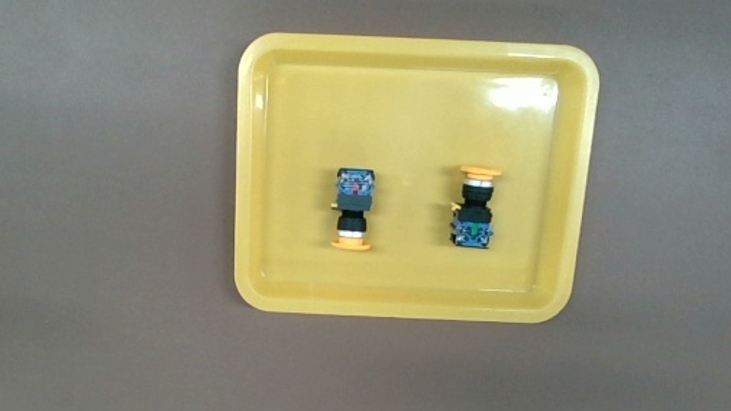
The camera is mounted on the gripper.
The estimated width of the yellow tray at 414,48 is 13.2 in.
